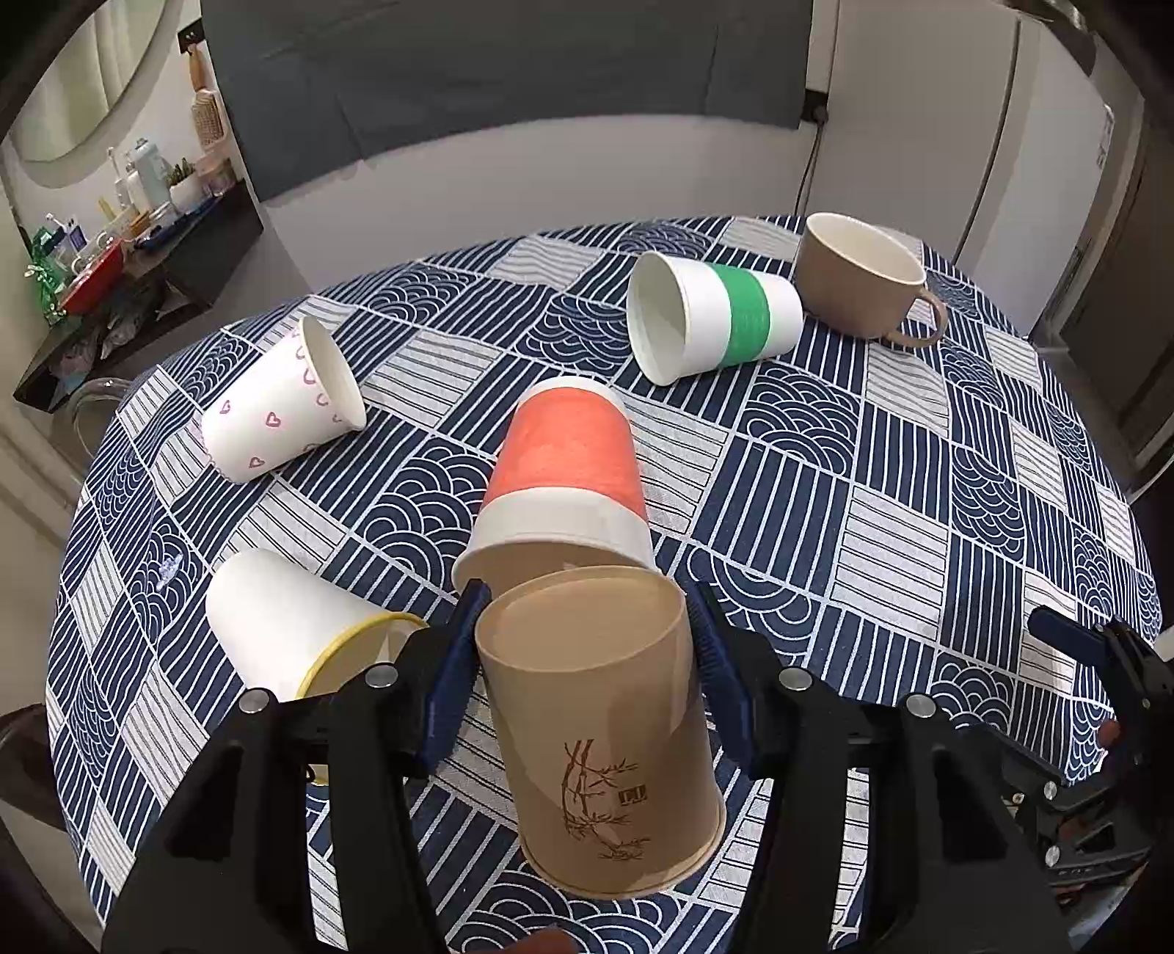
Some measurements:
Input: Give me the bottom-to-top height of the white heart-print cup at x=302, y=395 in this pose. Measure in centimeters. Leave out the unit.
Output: 7.0
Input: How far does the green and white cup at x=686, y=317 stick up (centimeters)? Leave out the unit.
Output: 7.1
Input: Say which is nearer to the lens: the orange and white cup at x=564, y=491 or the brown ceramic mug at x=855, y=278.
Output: orange and white cup
